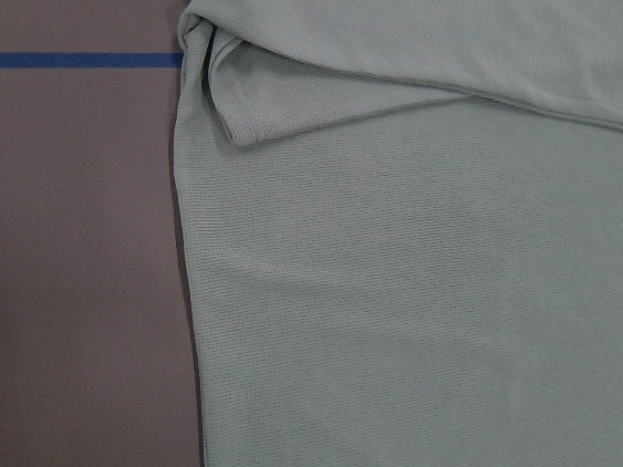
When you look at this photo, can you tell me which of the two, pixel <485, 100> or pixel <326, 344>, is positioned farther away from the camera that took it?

Pixel <485, 100>

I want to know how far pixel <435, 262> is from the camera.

33.8cm

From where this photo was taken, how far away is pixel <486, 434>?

32.5cm

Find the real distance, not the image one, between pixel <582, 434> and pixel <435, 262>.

14.8cm

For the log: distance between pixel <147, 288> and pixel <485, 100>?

26.4cm

